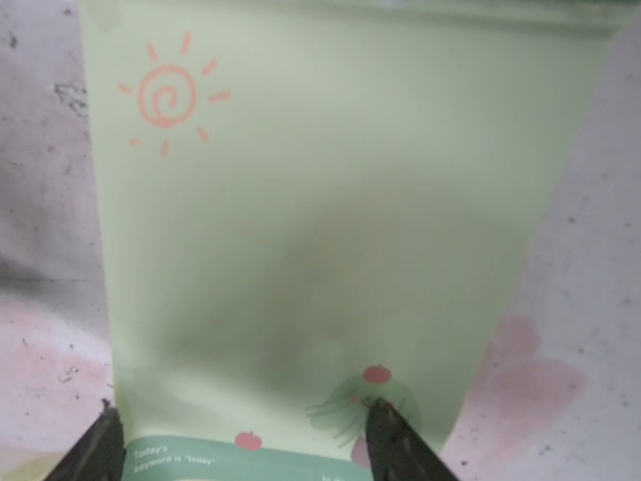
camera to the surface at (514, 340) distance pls Roughly 109 mm.
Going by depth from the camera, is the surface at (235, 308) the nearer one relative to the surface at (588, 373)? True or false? True.
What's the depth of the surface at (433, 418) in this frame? Roughly 104 mm.
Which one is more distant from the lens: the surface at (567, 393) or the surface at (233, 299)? The surface at (567, 393).
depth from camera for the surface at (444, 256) Roughly 84 mm.
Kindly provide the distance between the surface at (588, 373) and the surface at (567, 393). Roughly 8 mm.
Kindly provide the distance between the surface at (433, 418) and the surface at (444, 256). Roughly 45 mm.
